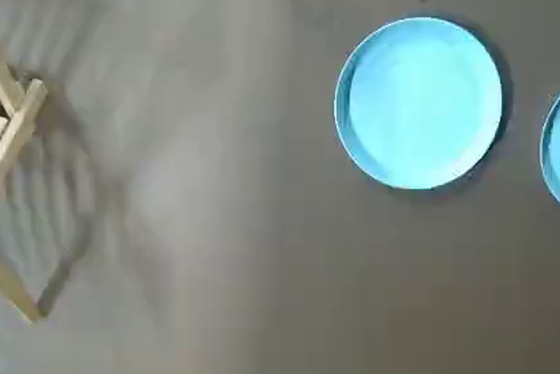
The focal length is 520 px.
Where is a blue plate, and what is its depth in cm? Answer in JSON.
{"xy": [418, 96], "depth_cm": 58.3}
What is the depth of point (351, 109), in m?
0.59
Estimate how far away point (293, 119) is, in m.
0.59
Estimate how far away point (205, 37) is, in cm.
56.2
